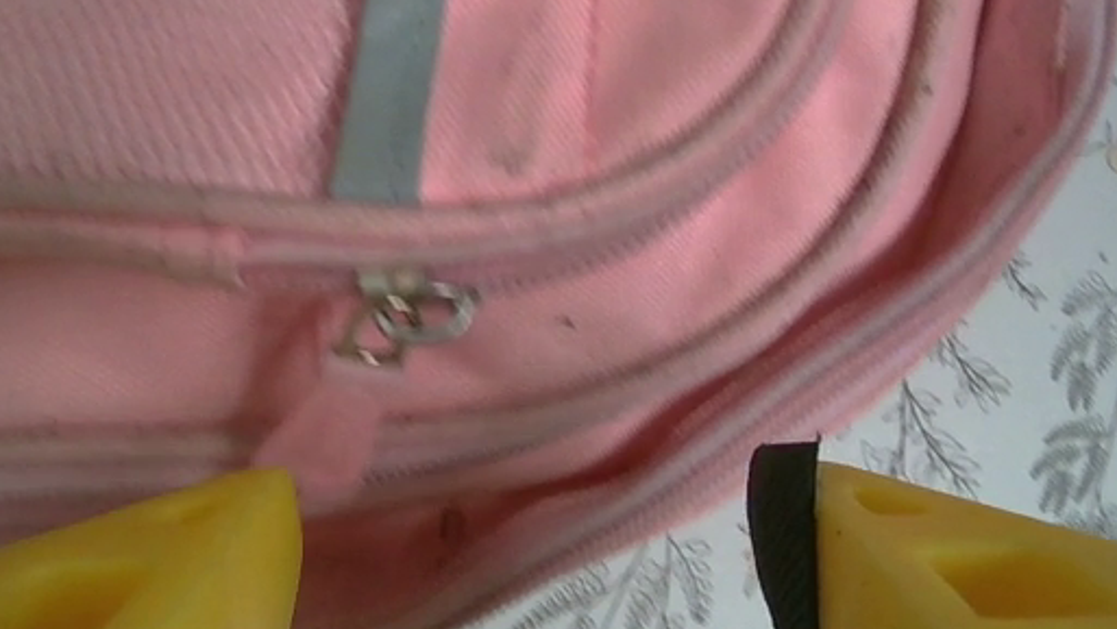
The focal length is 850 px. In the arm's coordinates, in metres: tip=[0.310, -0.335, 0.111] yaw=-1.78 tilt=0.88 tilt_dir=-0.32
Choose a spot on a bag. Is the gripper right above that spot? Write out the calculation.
Bag: at (501, 236)
Where the gripper would land: (482, 535)
Offset right in the image ≈ -0.005 m, after correcting for the viewing angle (in raw pixels, the point is right of the landing spot)
Offset up in the image ≈ 0.028 m
Image right, in the arm's axes = (cos(yaw), sin(yaw)) = (cos(-1.78), sin(-1.78)) = (-0.208, -0.978)
Image up, in the arm's axes = (-sin(yaw), cos(yaw)) = (0.978, -0.208)
Move = offset right × image right + offset up × image up = -0.005 × (-0.208, -0.978) + 0.028 × (0.978, -0.208) = (0.028, -0.001) m
Goal = tip + move = (0.310, -0.335) + (0.028, -0.001) = (0.338, -0.336) m
Distance to move = √(0.028² + (-0.001)²) = 0.028 m
Lined up (within 0.02 m)? 0.028 ≥ 0.02, so no
